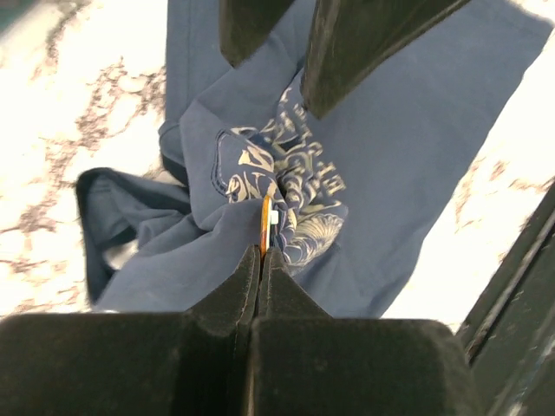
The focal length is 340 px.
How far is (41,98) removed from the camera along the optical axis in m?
0.286

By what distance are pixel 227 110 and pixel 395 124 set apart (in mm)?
166

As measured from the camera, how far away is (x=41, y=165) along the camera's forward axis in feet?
0.932

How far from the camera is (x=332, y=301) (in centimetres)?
32.0

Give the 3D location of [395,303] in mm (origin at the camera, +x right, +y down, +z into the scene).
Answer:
(115, 91, 336)

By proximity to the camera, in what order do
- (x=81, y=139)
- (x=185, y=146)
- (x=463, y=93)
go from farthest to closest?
(x=463, y=93), (x=81, y=139), (x=185, y=146)

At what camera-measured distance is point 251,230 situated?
0.566 feet

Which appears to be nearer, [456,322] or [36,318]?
[36,318]

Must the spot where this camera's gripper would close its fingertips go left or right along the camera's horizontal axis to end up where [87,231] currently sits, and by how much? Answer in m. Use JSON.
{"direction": "left", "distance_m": 0.154}

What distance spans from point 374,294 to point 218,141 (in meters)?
0.209

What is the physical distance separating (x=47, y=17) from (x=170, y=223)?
8.29 inches

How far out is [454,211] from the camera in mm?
350

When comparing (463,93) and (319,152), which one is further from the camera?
(463,93)

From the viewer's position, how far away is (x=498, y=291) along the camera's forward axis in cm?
35.7

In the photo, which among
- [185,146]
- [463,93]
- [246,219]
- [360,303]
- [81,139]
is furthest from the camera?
[463,93]

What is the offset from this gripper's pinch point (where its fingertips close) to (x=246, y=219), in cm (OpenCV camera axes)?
(-1.1, -1.5, 2.5)

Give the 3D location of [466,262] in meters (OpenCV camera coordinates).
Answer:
(0.195, 0.052, 0.350)

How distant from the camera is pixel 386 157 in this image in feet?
1.095

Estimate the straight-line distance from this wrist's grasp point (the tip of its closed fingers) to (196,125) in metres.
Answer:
0.141

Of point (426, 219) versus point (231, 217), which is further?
point (426, 219)

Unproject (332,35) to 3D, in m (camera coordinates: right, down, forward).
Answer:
(0.015, -0.051, 0.098)

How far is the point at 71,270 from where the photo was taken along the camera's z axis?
0.286m

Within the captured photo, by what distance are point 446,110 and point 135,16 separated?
0.311 meters

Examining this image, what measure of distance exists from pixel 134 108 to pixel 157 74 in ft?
0.121

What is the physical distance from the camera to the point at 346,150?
326 millimetres

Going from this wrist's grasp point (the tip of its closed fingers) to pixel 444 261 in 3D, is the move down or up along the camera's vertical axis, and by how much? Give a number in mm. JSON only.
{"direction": "down", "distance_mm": 32}

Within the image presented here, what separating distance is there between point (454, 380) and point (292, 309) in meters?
0.054
